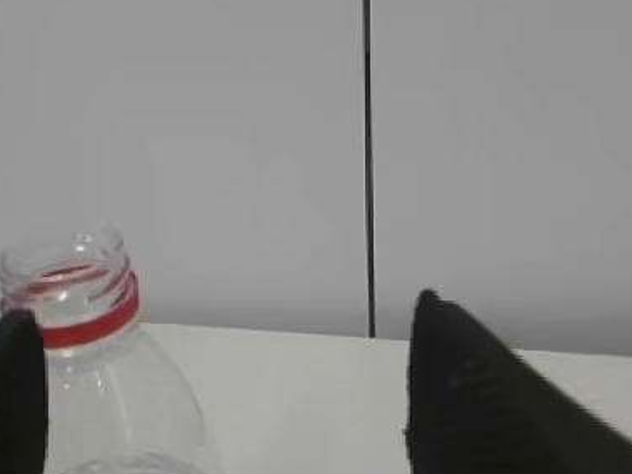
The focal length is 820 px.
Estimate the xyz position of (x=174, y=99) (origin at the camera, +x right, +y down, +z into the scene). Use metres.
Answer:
(-0.090, -0.087, 0.509)

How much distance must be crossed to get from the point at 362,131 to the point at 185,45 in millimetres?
121

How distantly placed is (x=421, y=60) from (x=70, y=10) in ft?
0.71

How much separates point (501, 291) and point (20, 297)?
40.7 centimetres

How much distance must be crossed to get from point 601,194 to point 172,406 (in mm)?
363

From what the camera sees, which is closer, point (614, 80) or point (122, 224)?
point (614, 80)

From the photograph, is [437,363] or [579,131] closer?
[437,363]

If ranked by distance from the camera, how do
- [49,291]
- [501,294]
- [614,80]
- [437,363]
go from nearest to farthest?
[437,363], [49,291], [614,80], [501,294]

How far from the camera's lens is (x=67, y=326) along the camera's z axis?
17.7 centimetres

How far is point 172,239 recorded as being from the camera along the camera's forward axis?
55.7cm

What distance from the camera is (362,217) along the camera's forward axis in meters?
0.53

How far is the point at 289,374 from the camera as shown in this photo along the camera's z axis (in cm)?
52.0

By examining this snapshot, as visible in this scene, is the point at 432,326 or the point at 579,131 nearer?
the point at 432,326

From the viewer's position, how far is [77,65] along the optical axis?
0.51 metres

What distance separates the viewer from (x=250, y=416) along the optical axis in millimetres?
484

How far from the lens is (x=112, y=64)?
50.4cm

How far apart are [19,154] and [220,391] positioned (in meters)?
0.21

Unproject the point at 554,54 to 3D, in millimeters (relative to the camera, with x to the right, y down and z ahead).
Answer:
(132, -102, 469)

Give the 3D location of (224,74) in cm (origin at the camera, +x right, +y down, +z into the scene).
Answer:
(-5.6, -10.0, 49.7)

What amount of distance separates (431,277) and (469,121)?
10.9 cm

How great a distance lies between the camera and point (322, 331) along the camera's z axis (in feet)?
1.88

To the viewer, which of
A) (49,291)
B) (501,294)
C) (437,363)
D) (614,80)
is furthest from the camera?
(501,294)

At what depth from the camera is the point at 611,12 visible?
1.493 feet
